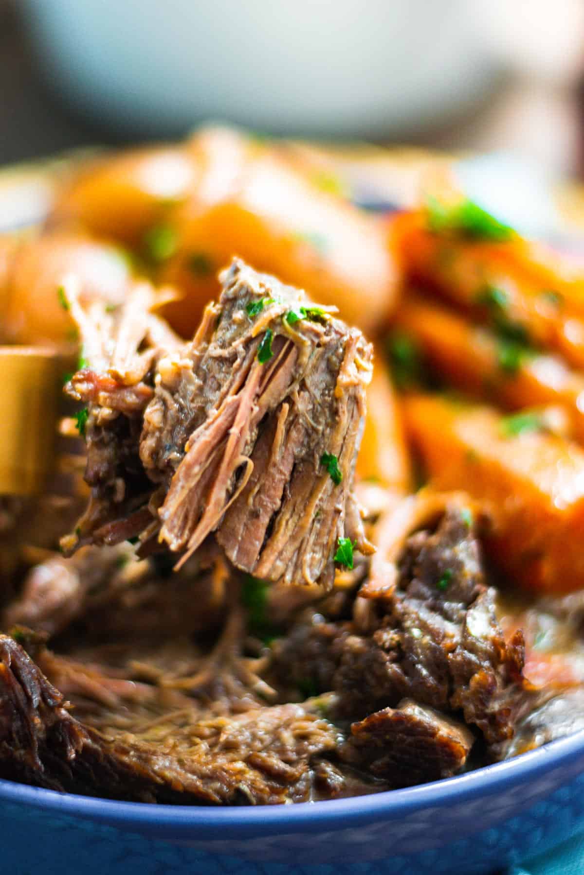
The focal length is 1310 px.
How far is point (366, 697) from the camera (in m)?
0.27
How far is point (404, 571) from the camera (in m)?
0.28
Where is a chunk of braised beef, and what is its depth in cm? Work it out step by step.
Location: (228, 431)
Opposite edges: (71, 394), (355, 460)
Size in pixels = √((355 − 71)² + (460 − 394)²) = 292 px
Actual size ≈ 5.5 cm
Depth = focal length × actual size / size in pixels = 1310 × 5.5 / 292 = 24.7 cm
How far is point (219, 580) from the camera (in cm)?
29.4
